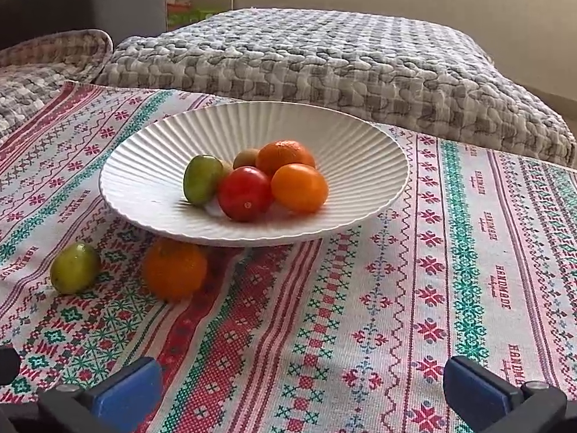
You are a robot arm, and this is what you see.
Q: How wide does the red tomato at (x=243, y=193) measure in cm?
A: 3.4 cm
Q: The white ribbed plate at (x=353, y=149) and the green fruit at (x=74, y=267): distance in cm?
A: 22.0 cm
